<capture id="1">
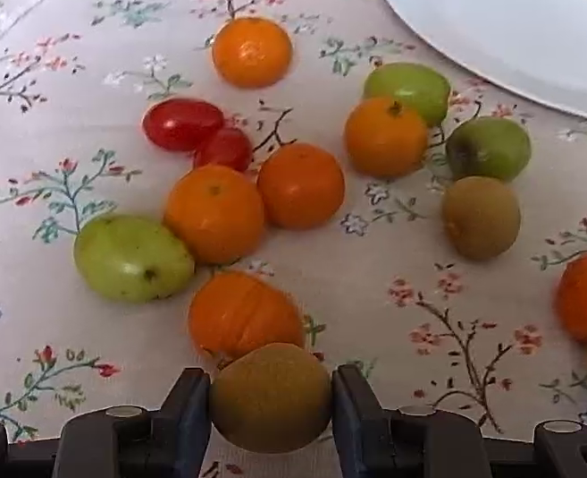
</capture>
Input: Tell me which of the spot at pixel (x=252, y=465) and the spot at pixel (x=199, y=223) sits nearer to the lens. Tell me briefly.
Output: Closer: the spot at pixel (x=252, y=465)
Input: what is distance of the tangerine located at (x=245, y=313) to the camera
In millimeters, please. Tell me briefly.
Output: 180 millimetres, roughly.
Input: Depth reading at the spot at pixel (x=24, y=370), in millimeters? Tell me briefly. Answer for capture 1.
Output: Approximately 186 millimetres.
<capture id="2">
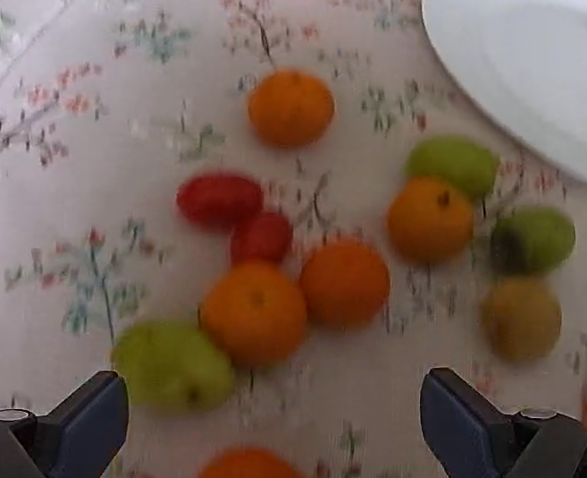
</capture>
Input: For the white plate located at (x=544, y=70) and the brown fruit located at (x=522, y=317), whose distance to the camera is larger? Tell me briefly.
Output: It's the white plate.
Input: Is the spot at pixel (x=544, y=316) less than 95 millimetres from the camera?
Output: no
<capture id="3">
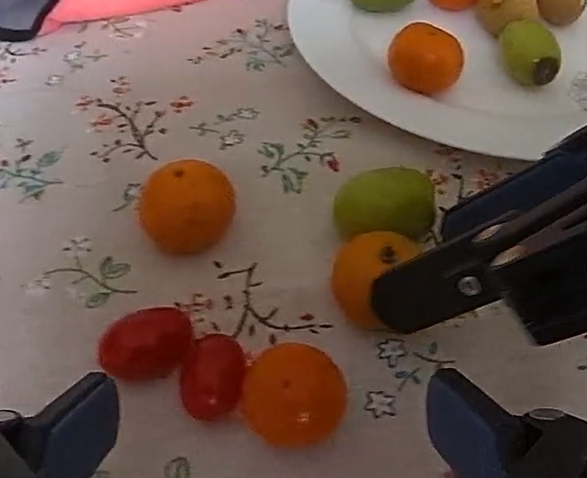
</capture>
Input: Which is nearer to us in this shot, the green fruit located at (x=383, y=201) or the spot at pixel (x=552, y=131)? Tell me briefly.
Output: the green fruit located at (x=383, y=201)
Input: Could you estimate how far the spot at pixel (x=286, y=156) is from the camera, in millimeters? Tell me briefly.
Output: The spot at pixel (x=286, y=156) sits about 260 millimetres away.
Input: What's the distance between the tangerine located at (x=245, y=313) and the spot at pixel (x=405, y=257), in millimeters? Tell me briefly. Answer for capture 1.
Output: Just about 74 millimetres.
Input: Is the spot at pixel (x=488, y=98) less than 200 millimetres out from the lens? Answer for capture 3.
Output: no
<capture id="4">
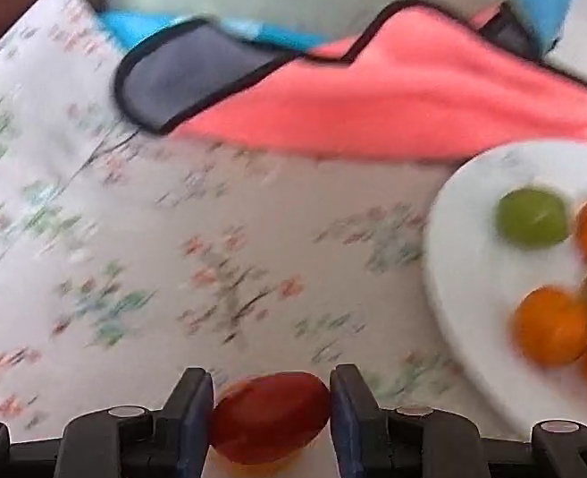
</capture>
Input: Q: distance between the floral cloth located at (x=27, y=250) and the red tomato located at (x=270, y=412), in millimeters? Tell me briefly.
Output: About 177 millimetres.
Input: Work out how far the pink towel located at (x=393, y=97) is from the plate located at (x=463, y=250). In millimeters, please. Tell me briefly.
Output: Approximately 94 millimetres.
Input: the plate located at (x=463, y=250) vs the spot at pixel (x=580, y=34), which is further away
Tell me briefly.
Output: The spot at pixel (x=580, y=34), I'd say.
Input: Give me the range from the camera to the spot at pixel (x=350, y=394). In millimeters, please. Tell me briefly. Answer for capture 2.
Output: Roughly 212 millimetres from the viewpoint.
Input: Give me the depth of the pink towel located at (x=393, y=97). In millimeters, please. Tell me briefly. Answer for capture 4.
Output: Close to 333 millimetres.
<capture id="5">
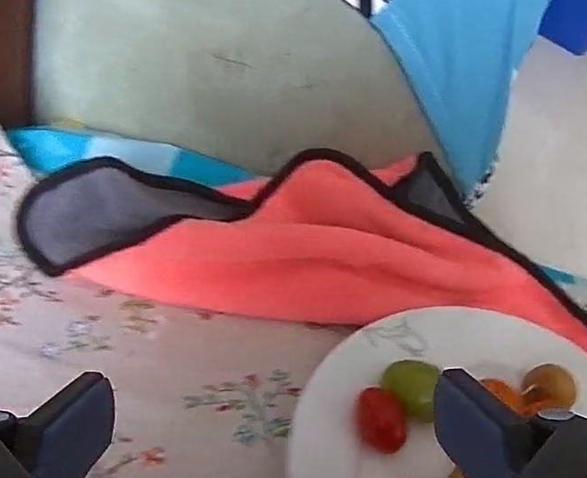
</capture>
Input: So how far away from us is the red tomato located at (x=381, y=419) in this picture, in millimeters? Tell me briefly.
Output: 282 millimetres, roughly.
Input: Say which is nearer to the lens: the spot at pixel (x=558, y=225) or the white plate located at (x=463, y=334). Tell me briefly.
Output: The white plate located at (x=463, y=334), I think.
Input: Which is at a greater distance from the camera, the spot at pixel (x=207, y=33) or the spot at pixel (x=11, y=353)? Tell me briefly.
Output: The spot at pixel (x=207, y=33) is the more distant one.
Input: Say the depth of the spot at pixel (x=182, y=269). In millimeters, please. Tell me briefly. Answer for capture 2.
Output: The camera is 229 millimetres from the spot at pixel (x=182, y=269).
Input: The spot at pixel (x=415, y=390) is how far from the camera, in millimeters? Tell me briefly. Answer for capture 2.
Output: It's 216 millimetres away.
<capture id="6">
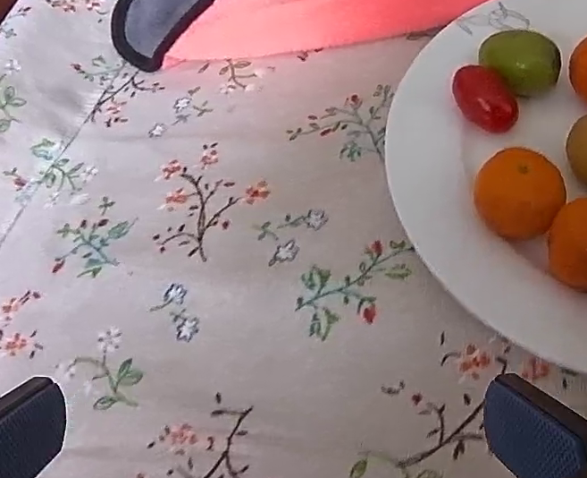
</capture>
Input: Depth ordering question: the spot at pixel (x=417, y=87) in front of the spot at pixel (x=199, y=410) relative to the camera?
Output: no
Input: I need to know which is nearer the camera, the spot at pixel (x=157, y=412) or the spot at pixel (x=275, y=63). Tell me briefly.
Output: That's the spot at pixel (x=157, y=412).
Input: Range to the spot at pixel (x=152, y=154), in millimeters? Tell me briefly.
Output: Around 309 millimetres.
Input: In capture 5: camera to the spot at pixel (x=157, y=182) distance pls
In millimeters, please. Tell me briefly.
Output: Around 366 millimetres.
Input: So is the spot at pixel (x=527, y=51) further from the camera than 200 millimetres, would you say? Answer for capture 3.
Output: yes
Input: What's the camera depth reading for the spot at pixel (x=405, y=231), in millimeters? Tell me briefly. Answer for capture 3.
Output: It's 221 millimetres away.
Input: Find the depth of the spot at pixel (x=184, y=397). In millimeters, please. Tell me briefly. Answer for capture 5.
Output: Its depth is about 295 millimetres.
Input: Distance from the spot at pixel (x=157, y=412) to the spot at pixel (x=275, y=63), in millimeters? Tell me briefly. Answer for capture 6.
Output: Around 183 millimetres, point to point.
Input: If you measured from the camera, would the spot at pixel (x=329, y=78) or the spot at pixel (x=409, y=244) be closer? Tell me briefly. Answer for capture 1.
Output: The spot at pixel (x=409, y=244), I think.
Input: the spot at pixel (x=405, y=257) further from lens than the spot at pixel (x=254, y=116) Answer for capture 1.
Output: no
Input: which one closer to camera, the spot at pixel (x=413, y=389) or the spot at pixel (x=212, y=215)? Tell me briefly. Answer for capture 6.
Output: Should be the spot at pixel (x=413, y=389).
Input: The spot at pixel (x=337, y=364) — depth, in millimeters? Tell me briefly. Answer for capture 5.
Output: The depth is 309 millimetres.
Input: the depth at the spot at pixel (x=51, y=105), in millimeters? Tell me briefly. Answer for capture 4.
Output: The camera is 319 millimetres from the spot at pixel (x=51, y=105).
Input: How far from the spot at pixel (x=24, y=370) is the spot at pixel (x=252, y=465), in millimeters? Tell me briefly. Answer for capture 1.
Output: Approximately 74 millimetres.
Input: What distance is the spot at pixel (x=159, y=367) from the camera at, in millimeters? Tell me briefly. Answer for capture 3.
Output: About 198 millimetres.
